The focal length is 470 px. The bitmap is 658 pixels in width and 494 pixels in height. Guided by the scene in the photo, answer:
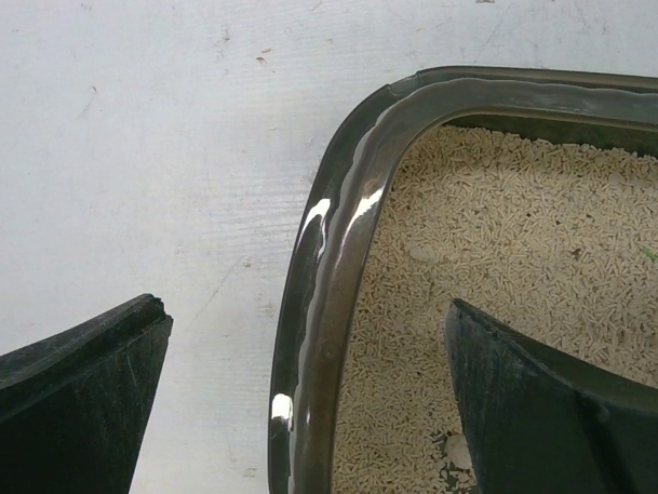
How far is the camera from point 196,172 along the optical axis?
298mm

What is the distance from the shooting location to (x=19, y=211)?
1.031 feet

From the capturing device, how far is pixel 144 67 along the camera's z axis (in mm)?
304

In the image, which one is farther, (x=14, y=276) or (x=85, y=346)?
(x=14, y=276)

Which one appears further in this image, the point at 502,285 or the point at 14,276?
the point at 14,276

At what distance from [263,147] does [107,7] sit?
146 mm

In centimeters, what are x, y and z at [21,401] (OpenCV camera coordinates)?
(-5.2, 2.6, 7.7)

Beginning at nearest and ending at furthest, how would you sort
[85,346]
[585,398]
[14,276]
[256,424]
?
[585,398] → [85,346] → [256,424] → [14,276]

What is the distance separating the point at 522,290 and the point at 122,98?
275mm

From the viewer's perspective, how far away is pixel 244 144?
0.967 feet

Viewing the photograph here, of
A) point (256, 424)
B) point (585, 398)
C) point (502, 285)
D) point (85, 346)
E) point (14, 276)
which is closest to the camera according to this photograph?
point (585, 398)

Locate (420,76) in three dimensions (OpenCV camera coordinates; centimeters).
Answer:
(4.3, -8.0, 22.0)

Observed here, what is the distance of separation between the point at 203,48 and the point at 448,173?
6.90 inches

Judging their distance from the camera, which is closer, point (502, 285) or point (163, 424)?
point (502, 285)

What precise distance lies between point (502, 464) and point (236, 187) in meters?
0.233

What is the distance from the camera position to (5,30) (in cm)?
31.7

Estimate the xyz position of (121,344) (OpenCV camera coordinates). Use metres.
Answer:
(-0.052, 0.024, 0.115)

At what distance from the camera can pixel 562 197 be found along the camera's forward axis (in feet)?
0.845

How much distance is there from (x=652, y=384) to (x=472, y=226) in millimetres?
128

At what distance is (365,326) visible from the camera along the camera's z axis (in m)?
0.264

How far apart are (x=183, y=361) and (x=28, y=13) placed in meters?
0.261

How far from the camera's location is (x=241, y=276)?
29.4cm

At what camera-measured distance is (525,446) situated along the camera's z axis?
89mm
